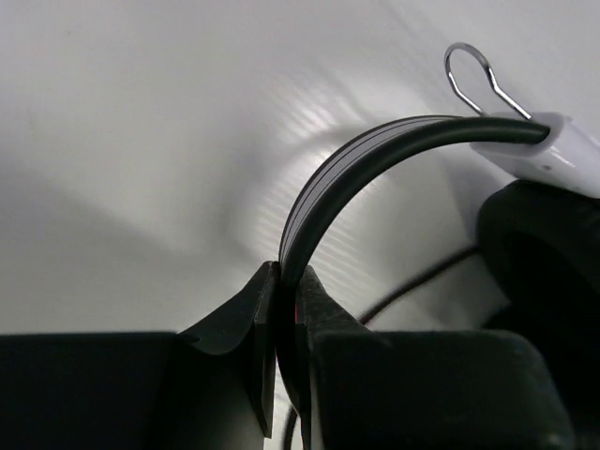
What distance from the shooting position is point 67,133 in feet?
0.470

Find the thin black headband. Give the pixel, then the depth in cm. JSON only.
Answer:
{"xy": [375, 156], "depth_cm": 11.2}

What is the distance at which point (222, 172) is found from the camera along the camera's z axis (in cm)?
16.3

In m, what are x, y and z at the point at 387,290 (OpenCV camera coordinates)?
(0.046, 0.032, 0.199)

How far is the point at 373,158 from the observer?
0.367ft

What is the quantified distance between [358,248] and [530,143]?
0.093 metres

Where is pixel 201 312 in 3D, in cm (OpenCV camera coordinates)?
(-4.8, 3.9, 17.2)

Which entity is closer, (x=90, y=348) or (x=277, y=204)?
(x=90, y=348)

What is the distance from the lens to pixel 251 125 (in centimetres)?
16.3

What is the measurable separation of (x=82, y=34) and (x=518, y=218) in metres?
0.189

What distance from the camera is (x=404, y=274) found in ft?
0.657

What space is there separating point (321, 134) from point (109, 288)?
11.7 centimetres

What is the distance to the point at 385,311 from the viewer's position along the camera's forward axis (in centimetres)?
20.2

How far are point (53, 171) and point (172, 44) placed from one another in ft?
0.228

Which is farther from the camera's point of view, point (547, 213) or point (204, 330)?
point (547, 213)

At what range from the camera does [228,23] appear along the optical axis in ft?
0.498

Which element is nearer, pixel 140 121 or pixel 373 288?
pixel 140 121

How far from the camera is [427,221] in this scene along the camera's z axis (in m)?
0.198
